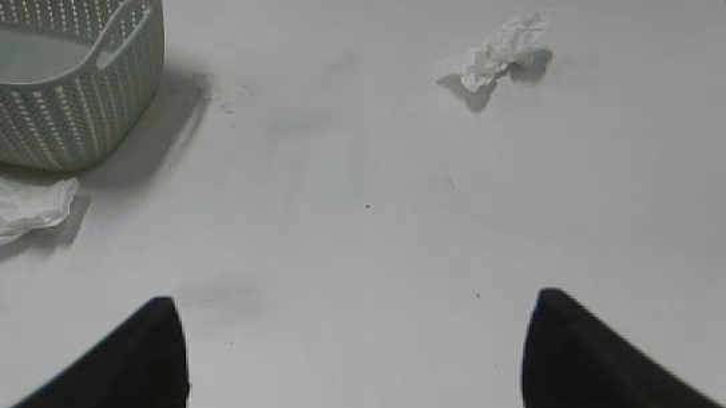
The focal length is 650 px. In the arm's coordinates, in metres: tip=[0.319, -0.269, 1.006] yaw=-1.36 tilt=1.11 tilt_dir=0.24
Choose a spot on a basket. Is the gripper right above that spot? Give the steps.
Basket: at (71, 130)
Going straight down, the gripper lands: below the picture
Gap right in the picture ≈ -0.190 m
Gap up in the picture ≈ 0.254 m
Picture right, in the arm's axes = (cos(yaw), sin(yaw)) = (cos(-1.36), sin(-1.36)) = (0.209, -0.978)
Picture up, in the arm's axes = (-sin(yaw), cos(yaw)) = (0.978, 0.209)
Move = gap right × picture right + gap up × picture up = -0.190 × (0.209, -0.978) + 0.254 × (0.978, 0.209) = (0.209, 0.239) m
New position = tip + move = (0.319, -0.269) + (0.209, 0.239) = (0.528, -0.030) m
Distance to move = √(0.209² + 0.239²) = 0.317 m
Lined up (within 0.02 m)? 0.317 ≥ 0.02, so no
